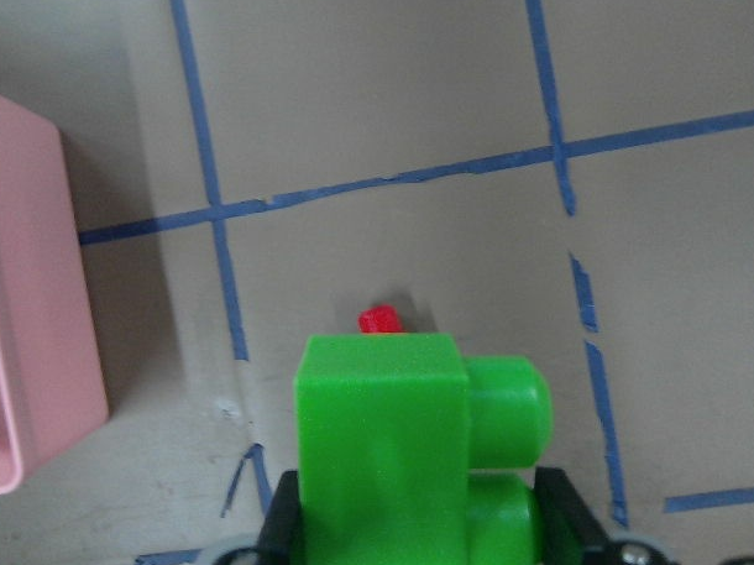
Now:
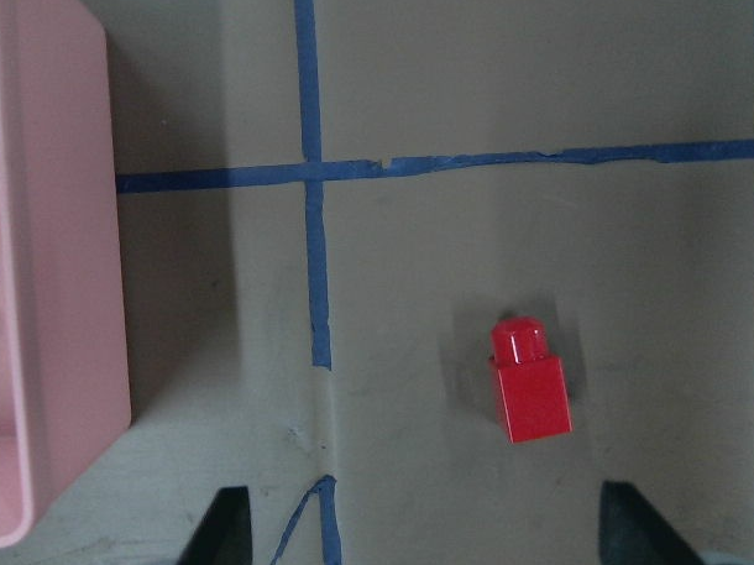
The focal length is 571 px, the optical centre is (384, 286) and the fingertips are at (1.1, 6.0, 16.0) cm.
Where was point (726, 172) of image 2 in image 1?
[529, 174]
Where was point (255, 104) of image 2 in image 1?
[169, 168]
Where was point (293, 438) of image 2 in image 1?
[227, 417]
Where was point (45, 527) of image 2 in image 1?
[56, 501]
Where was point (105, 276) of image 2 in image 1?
[74, 306]
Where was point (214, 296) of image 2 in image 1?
[157, 313]
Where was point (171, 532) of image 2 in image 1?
[148, 497]
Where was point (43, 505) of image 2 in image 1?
[32, 466]
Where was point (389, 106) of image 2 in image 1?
[266, 158]
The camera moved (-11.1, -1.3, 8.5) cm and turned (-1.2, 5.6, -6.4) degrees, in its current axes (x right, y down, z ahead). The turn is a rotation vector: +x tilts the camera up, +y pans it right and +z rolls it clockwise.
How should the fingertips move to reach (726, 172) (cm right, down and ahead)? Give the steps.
Same point in image 1: (529, 174)
Lens distortion: small
Corrected for the turn = (529, 174) rotated by (1.2, -5.6, 6.4) degrees = (483, 178)
Disparity in x = 483 - 726 = -243 px
Pixels from centre = 483 - 384 = 99 px
Depth = (focal length * move right - pixels from centre * move ahead) / disparity = (571 * (-11.1) - 99 * 8.5) / (-243) = (-6338.1 - 841.5) / (-243) = -7179.6 / (-243) = 29.5 cm
Right of the camera = (x - centre x) * depth / focal length = (726 - 384) * 29.5 / 571 = 17.7 cm
Down from the camera = (y - centre y) * depth / focal length = (172 - 286) * 29.5 / 571 = -5.9 cm
Offset = (right, down, depth) - fingertips = (17.7, -5.9, 29.5) - (1.1, 6.0, 16.0) = (16.6, -11.9, 13.5) cm
Would the fingertips close on that exact spot? no
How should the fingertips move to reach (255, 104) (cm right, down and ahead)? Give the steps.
Same point in image 1: (169, 168)
Lens distortion: small
Corrected for the turn = (169, 168) rotated by (1.2, -5.6, 6.4) degrees = (118, 123)
Disparity in x = 118 - 255 = -137 px
Pixels from centre = 118 - 384 = -266 px
Depth = (focal length * move right - pixels from centre * move ahead) / disparity = (571 * (-11.1) - (-266) * 8.5) / (-137) = (-6338.1 - (-2261)) / (-137) = -4077.1 / (-137) = 29.8 cm
Right of the camera = (x - centre x) * depth / focal length = (255 - 384) * 29.8 / 571 = -6.7 cm
Down from the camera = (y - centre y) * depth / focal length = (104 - 286) * 29.8 / 571 = -9.5 cm
Offset = (right, down, depth) - fingertips = (-6.7, -9.5, 29.8) - (1.1, 6.0, 16.0) = (-7.8, -15.5, 13.8) cm
Would the fingertips close on that exact spot? no
